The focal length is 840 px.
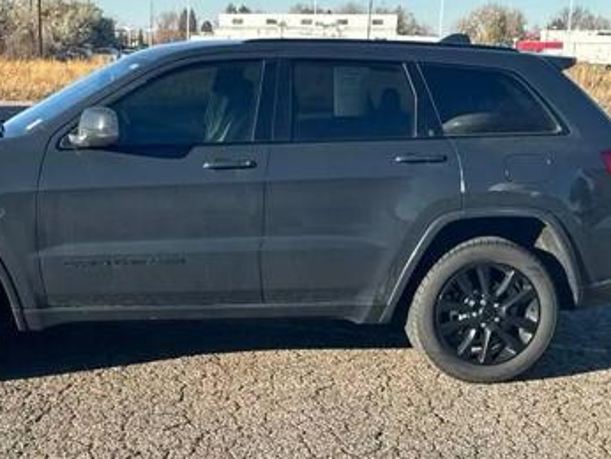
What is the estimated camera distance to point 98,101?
14.1ft

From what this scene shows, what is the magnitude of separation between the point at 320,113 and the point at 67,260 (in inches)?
61.2

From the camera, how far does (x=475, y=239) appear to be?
479cm

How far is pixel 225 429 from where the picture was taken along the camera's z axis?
3.99 meters

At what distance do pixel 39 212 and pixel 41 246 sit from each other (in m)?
0.17

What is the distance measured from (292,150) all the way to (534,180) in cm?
133

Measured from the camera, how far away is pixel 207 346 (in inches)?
199

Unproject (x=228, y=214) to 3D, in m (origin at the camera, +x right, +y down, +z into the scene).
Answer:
(-0.40, -0.08, 4.35)

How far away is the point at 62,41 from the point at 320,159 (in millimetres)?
63591

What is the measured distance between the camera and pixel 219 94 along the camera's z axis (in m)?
4.48

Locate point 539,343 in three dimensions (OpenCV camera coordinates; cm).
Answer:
(128, 63, 484)

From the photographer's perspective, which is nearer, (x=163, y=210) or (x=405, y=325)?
(x=163, y=210)

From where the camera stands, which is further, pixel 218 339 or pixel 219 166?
pixel 218 339

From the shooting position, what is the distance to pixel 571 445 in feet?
13.5

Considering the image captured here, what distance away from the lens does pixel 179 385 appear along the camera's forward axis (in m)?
4.45

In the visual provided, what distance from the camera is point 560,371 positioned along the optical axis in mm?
5069

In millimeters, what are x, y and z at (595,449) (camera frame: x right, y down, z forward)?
(1330, 1016, 4094)

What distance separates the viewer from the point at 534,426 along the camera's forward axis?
430cm

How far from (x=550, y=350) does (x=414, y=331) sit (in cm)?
113

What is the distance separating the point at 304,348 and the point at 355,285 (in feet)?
2.34
